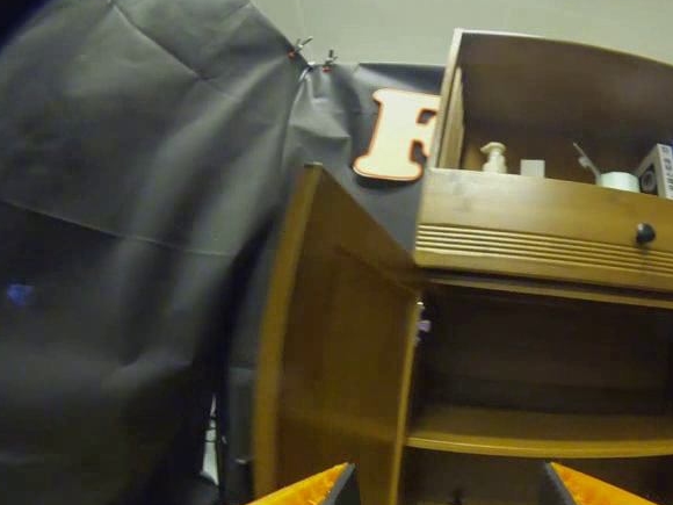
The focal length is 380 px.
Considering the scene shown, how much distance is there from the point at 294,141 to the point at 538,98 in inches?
22.47

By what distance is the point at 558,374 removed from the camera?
58.4cm

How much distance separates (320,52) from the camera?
1031mm

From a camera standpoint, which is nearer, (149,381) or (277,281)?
(277,281)

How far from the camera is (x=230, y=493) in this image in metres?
0.623

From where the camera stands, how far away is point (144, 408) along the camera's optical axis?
1.595ft

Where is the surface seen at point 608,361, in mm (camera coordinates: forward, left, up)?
(541, -514, -233)

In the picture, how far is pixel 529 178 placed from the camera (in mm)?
385

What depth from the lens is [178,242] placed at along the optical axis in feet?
1.939

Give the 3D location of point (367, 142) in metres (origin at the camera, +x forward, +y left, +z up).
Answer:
(0.925, -0.063, 0.323)

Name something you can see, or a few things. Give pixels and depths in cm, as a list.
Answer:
- dark knob [644,233]: 30.3 cm
- wooden shoe cabinet [598,238]: 33.1 cm

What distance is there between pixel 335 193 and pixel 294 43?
100.5 cm

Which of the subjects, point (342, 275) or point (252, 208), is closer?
point (342, 275)

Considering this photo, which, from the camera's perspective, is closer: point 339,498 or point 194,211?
point 339,498

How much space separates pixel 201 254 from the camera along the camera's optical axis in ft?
2.053

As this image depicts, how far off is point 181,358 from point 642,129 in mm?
1055

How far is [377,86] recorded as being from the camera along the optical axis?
953 mm

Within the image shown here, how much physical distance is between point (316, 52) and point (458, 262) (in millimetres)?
1012
